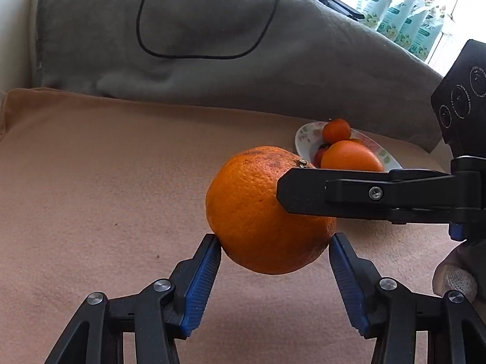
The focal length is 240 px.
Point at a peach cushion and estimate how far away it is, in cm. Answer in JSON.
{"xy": [84, 190], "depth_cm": 17.4}
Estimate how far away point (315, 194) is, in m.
0.09
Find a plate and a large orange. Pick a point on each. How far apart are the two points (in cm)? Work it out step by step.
Plate: at (304, 137), depth ~ 31.7 cm
Large orange: at (257, 206), depth ~ 10.3 cm
Difference across the image ~ 7.9 cm
Depth difference = 31.7 - 10.3 = 21.4 cm
Distance = sqrt(difference across the image**2 + depth difference**2) = sqrt(7.9**2 + 21.4**2) = 22.8 cm
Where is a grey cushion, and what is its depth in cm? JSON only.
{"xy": [202, 33], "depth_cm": 24.3}
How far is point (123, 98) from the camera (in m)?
0.27
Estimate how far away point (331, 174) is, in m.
0.09
